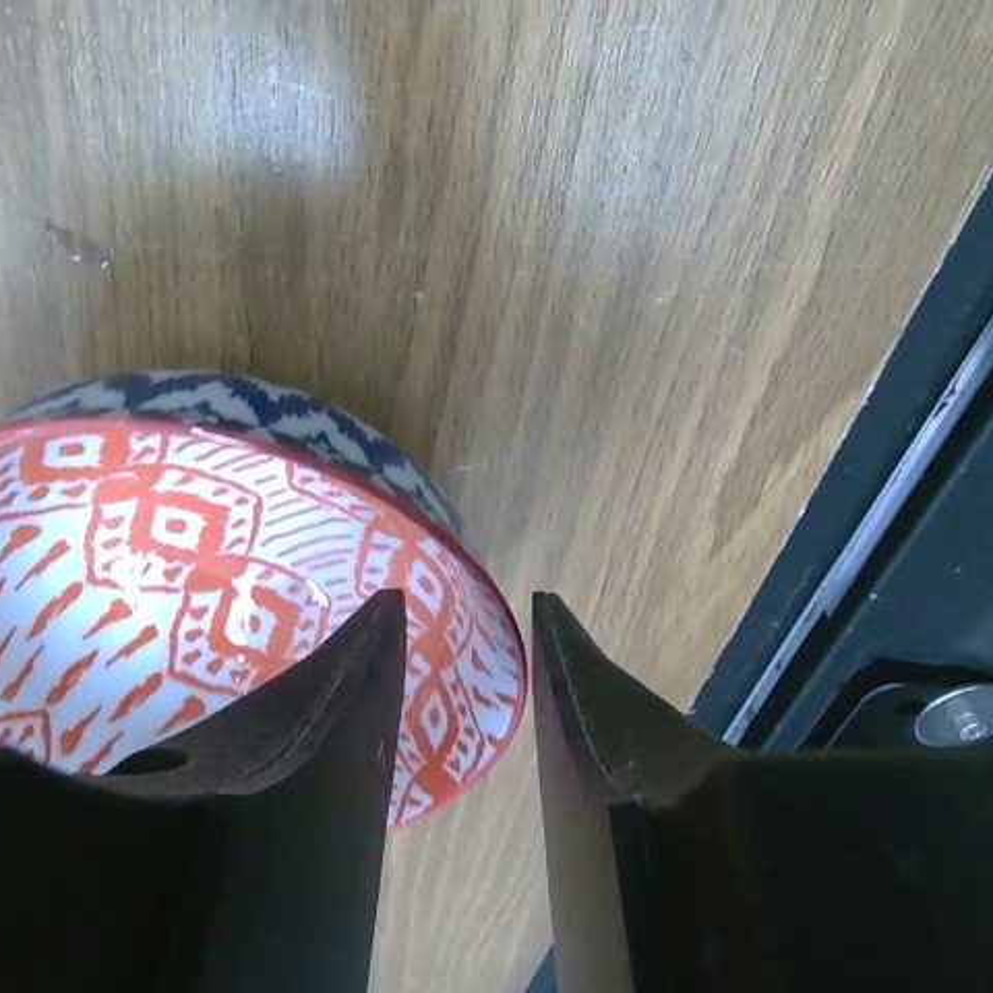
Is the red-white patterned bowl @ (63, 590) on the left or right of the gripper as seen in the photo? Reply in plain English. left
